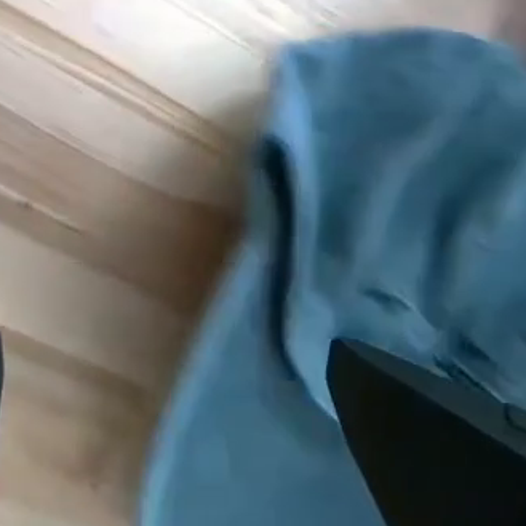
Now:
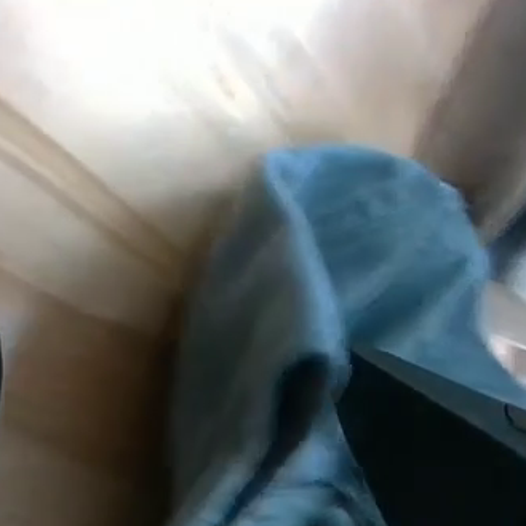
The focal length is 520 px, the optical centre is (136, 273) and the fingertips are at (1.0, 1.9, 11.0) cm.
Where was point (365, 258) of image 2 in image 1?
[413, 124]
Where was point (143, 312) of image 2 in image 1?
[212, 191]
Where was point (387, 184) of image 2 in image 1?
[425, 55]
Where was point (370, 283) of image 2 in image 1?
[421, 150]
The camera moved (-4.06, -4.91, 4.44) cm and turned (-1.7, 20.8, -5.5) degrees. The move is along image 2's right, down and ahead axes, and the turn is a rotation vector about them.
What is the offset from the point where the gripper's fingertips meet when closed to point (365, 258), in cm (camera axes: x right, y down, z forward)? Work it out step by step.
Match in image 1: (413, 124)
Lens distortion: small
With the camera's turn undone = (413, 124) rotated by (1.7, -20.8, 5.5) degrees = (215, 141)
Disparity in x = 215 - 365 = -150 px
Pixels from centre = 215 - 136 = 79 px
Depth = (focal length × move right - pixels from centre × move ahead) / disparity = (520 × (-4.06) - 79 × 4.44) / (-150) = (-2111.2 - 350.76) / (-150) = -2461.96 / (-150) = 16.4 cm
Right of the camera = (x - centre x) × depth / focal length = (365 - 136) × 16.4 / 520 = 7.2 cm
Down from the camera = (y - centre y) × depth / focal length = (258 - 273) × 16.4 / 520 = -0.5 cm
From the fingertips = (right, down, depth) - fingertips = (7.2, -0.5, 16.4) - (1.0, 1.9, 11.0) = (6.2, -2.4, 5.4) cm
Is that point where the fingertips would close? no
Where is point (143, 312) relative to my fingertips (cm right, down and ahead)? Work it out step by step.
Match in image 1: (212, 191)
Lens distortion: small
With the camera's turn undone = (212, 191) rotated by (1.7, -20.8, 5.5) degrees = (30, 173)
Disparity in y = 173 - 312 = -139 px
Pixels from centre = 173 - 273 = -100 px
Depth = (focal length × move down - pixels from centre × move ahead) / disparity = (520 × (-4.91) - (-100) × 4.44) / (-139) = (-2553.2 - (-444)) / (-139) = -2109.2 / (-139) = 15.2 cm
Right of the camera = (x - centre x) × depth / focal length = (143 - 136) × 15.2 / 520 = 0.2 cm
Down from the camera = (y - centre y) × depth / focal length = (312 - 273) × 15.2 / 520 = 1.1 cm
From the fingertips = (right, down, depth) - fingertips = (0.2, 1.1, 15.2) - (1.0, 1.9, 11.0) = (-0.8, -0.8, 4.2) cm
Is that point where the fingertips would close? no
